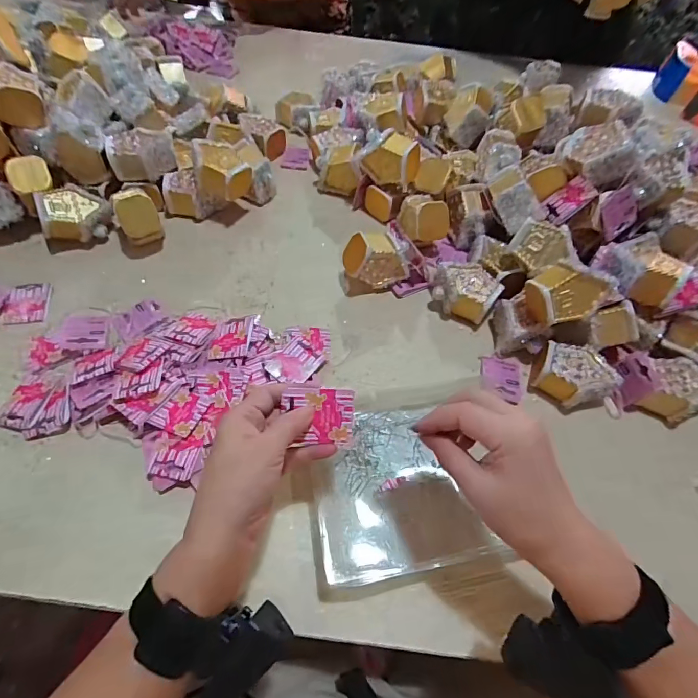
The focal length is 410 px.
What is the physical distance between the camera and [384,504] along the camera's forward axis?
15.93 inches

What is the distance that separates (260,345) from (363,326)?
13.1 centimetres

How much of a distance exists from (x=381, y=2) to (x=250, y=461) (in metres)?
2.468

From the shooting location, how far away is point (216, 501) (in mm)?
267

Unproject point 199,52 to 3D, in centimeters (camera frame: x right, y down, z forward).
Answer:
(-30.7, -60.7, 83.8)

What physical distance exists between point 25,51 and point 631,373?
906mm

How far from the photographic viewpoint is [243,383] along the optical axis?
0.448 metres

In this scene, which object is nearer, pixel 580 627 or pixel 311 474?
pixel 580 627

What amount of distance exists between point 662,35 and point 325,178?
2418 mm

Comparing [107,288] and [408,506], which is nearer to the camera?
[408,506]

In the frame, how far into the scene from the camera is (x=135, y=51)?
2.313 ft

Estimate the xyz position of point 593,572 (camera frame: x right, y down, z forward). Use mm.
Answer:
(150, 137, 251)

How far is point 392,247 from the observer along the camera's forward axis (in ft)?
1.673

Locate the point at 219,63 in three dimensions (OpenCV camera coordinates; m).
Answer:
(-0.270, -0.596, 0.854)

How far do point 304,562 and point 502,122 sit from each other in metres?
0.650

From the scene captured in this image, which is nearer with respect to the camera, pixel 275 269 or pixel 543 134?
pixel 275 269

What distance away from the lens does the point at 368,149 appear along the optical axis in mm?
566

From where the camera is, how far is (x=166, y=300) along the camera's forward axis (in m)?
0.520

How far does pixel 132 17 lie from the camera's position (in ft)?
2.759

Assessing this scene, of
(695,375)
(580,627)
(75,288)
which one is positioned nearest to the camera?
(580,627)

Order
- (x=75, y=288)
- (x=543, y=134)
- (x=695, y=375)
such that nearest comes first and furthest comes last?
(x=695, y=375) < (x=75, y=288) < (x=543, y=134)

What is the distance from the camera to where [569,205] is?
1.750 feet

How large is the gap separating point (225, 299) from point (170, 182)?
0.198 meters
